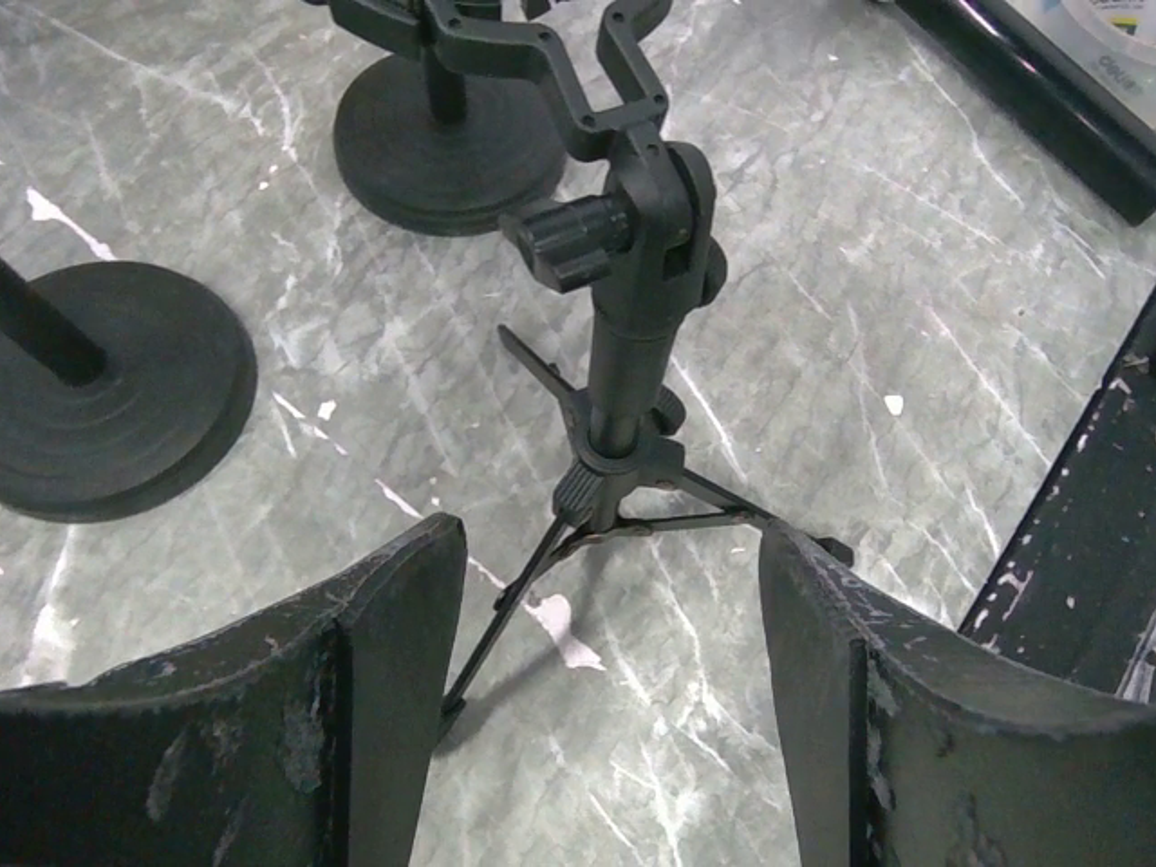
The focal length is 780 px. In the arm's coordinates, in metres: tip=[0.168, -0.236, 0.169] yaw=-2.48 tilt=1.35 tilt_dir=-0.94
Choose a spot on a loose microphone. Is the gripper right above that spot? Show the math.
Loose microphone: pixel (1035, 91)
Spot straight below the gripper: (572, 672)
Offset right in the image ≈ 0.228 m
Offset up in the image ≈ 0.298 m
Image right, in the arm's axes = (cos(yaw), sin(yaw)) = (cos(-2.48), sin(-2.48)) = (-0.789, -0.614)
Image up, in the arm's axes = (-sin(yaw), cos(yaw)) = (0.614, -0.789)
Move = offset right * image right + offset up * image up = 0.228 * (-0.789, -0.614) + 0.298 * (0.614, -0.789) = (0.003, -0.375) m
Goal = tip + move = (0.168, -0.236) + (0.003, -0.375) = (0.171, -0.611) m
Length of the move = sqrt(0.003^2 + (-0.375)^2) = 0.375 m
Lined up (within 0.02 m)? 0.375 >= 0.02, so no
